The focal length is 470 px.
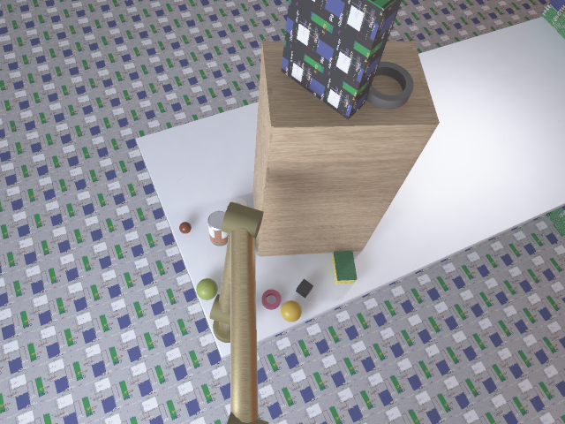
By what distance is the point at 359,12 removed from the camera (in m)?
0.740

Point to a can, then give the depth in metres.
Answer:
(215, 229), 1.382 metres

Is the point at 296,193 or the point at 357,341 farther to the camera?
the point at 357,341

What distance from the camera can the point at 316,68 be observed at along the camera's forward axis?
0.896 meters

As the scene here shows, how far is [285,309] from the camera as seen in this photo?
135.7 cm

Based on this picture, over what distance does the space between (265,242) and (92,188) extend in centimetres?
134.8

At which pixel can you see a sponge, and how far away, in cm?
(343,267), 145.0 cm

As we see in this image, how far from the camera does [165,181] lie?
1580mm

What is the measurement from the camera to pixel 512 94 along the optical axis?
6.263 feet

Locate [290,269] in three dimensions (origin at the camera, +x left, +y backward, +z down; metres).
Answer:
(-0.026, -1.472, 0.181)

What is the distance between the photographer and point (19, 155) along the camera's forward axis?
2.417m

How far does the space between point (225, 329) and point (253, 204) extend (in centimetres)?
44.4

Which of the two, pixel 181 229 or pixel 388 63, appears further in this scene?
pixel 181 229

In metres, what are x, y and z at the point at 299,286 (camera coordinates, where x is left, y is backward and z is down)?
(-0.052, -1.411, 0.224)

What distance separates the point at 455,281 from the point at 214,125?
1.406 meters

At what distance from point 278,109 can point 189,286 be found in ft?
4.667

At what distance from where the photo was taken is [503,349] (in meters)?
2.166

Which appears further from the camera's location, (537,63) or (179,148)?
(537,63)

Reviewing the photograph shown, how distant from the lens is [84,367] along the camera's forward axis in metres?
1.974
